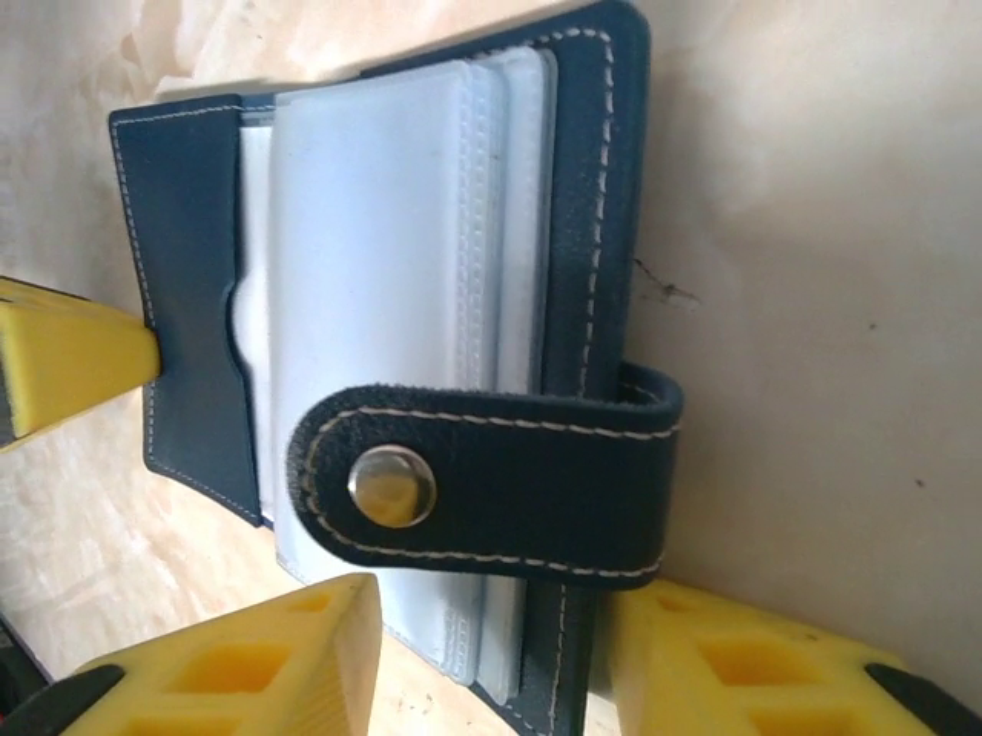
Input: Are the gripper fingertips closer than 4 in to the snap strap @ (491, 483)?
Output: yes
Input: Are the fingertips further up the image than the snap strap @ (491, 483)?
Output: no
